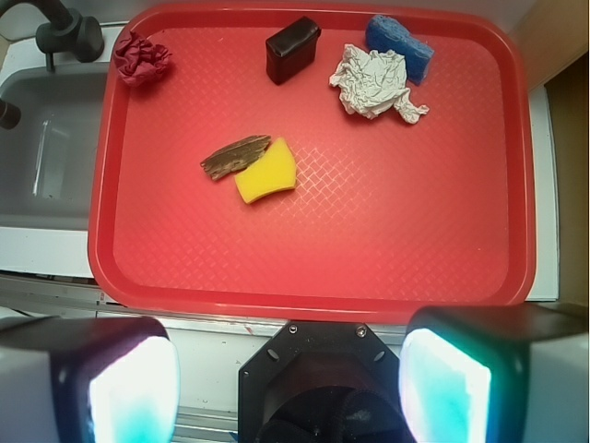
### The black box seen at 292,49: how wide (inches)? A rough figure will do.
2 inches

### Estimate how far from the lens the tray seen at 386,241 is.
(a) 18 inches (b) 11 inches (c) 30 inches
b

